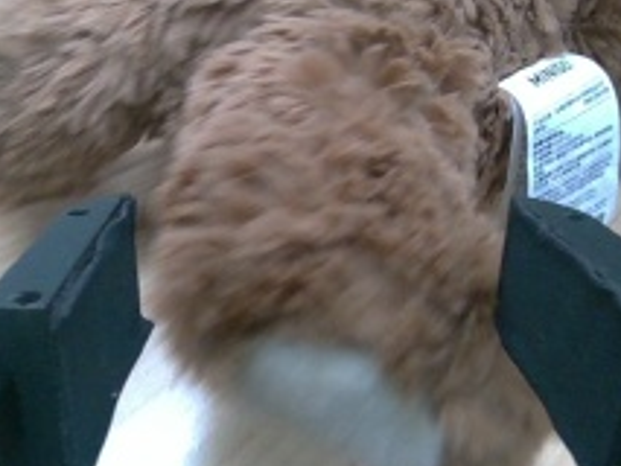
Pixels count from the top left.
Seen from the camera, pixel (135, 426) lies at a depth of 19.1 centimeters.
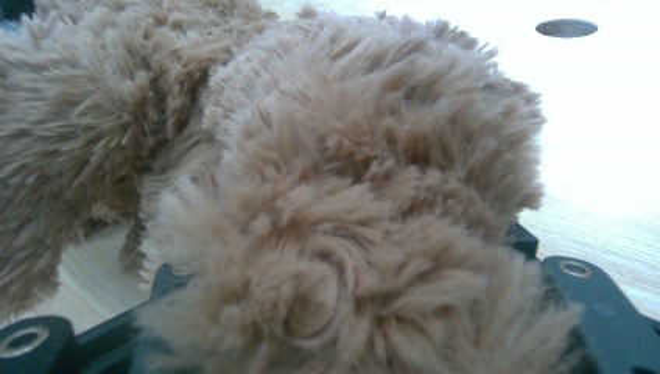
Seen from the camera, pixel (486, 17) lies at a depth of 37.4 centimeters.
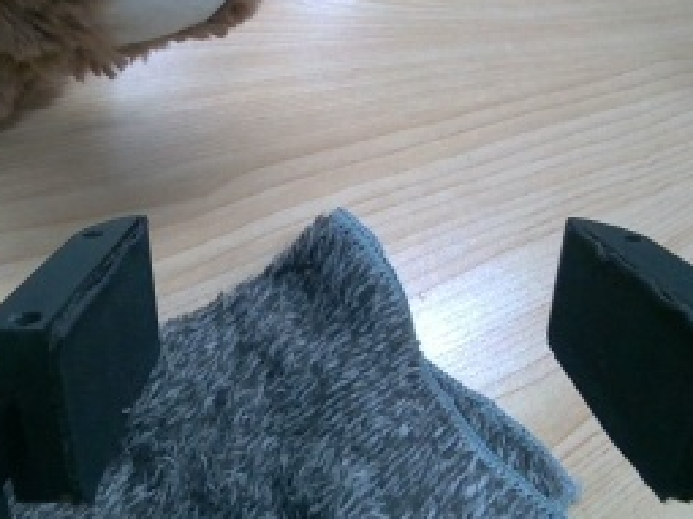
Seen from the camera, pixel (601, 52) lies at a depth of 36.2 centimeters.
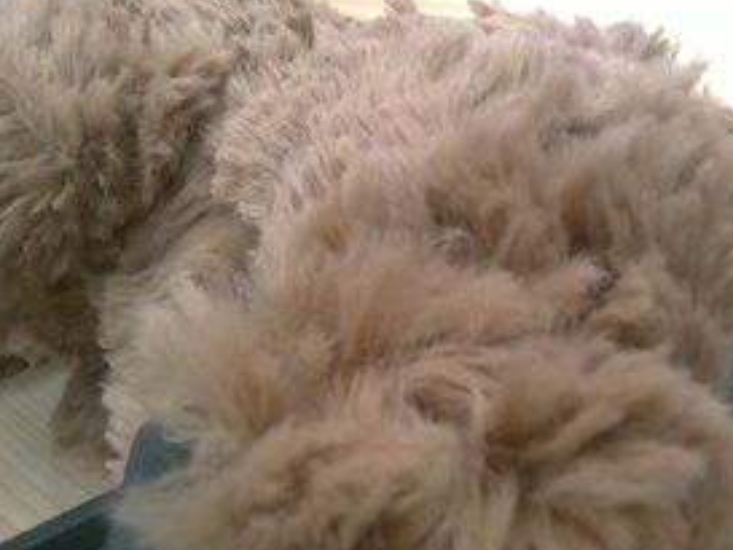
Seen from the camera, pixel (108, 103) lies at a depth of 11.2 centimeters.
